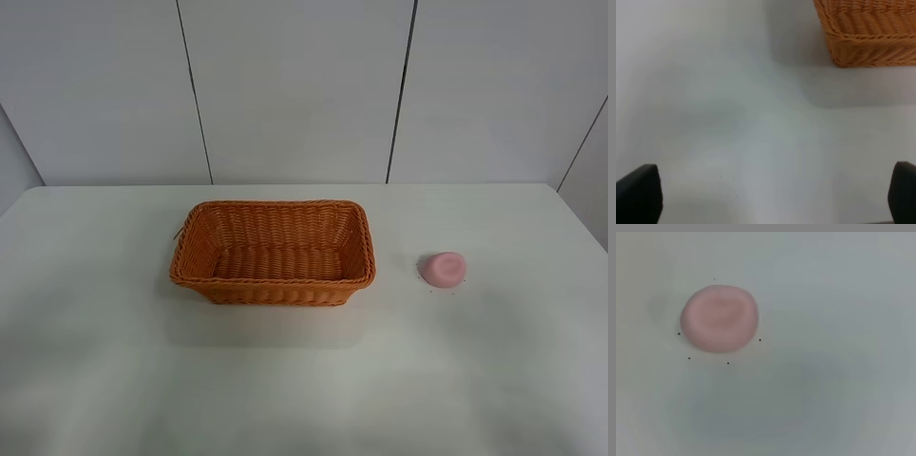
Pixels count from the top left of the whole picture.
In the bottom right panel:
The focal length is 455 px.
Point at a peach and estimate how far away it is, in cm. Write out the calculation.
Pixel: (718, 318)
Endpoints: (680, 318), (757, 318)
Span in pixels = 757 - 680 = 77 px
Real span ≈ 7.9 cm
Depth = focal length · real span / span in pixels = 455 · 7.9 / 77 = 46.7 cm
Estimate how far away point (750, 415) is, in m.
0.411
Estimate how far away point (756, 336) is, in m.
0.474
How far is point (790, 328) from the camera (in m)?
0.480
